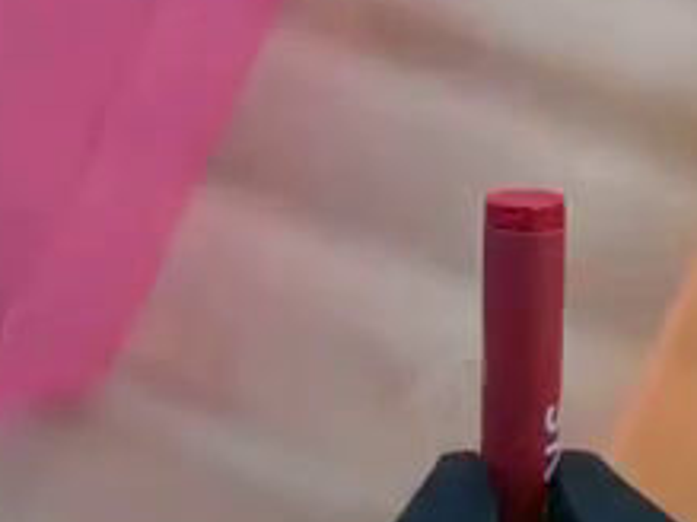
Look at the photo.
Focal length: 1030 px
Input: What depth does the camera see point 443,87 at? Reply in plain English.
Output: The camera is separated from point 443,87 by 25.1 cm.
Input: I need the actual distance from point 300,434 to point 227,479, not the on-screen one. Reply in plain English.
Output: The straight-line distance between point 300,434 and point 227,479 is 1.9 cm.
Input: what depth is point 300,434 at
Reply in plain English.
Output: Point 300,434 has a depth from the camera of 23.2 cm.
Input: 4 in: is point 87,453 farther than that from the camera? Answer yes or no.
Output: yes
